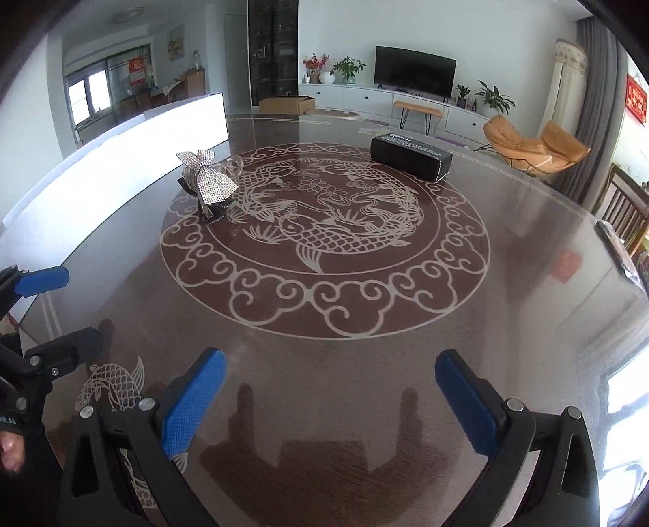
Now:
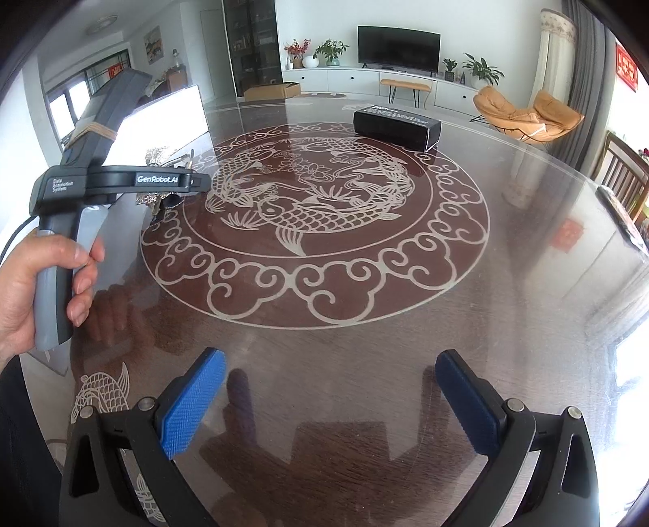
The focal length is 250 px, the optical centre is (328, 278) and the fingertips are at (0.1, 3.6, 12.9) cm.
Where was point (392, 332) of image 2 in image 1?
[398, 347]
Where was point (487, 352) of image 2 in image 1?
[480, 370]
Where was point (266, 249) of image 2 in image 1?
[286, 263]
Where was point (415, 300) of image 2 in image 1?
[419, 320]
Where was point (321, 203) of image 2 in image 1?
[339, 225]
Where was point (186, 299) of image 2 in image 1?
[207, 302]
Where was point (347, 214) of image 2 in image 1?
[362, 238]
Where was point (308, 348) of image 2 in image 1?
[323, 356]
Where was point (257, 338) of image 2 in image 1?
[277, 344]
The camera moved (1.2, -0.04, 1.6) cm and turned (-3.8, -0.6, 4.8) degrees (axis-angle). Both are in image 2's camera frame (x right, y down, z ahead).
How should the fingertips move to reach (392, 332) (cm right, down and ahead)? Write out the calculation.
In image 1: (398, 347)
Lens distortion: small
Corrected for the turn = (398, 347) rotated by (3.8, 0.6, -4.8) degrees = (405, 324)
Parallax in x = 405 - 392 = 13 px
Pixels from centre = 405 - 328 = 77 px
Depth = (focal length * move right - pixels from centre * move ahead) / parallax = (250 * 1.2 - 77 * 1.6) / 13 = (300 - 123.2) / 13 = 176.8 / 13 = 13.6 cm
Right of the camera = (x - centre x) * depth / focal length = (392 - 328) * 13.6 / 250 = 3.5 cm
Down from the camera = (y - centre y) * depth / focal length = (332 - 278) * 13.6 / 250 = 2.9 cm
Offset = (right, down, depth) - fingertips = (3.5, 2.9, 13.6) - (0.1, 3.6, 12.9) = (3.4, -0.7, 0.7) cm
Between the fingers? maybe
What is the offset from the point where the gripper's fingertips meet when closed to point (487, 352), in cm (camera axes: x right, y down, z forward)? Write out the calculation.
In image 1: (480, 370)
Lens distortion: too large to triangulate
Estimated depth: about 11.4 cm
Right of the camera: about 8.8 cm
Down from the camera: about 4.1 cm
Offset = (right, down, depth) - fingertips = (8.8, 4.1, 11.4) - (0.1, 3.6, 12.9) = (8.7, 0.5, -1.5) cm
Between the fingers? no
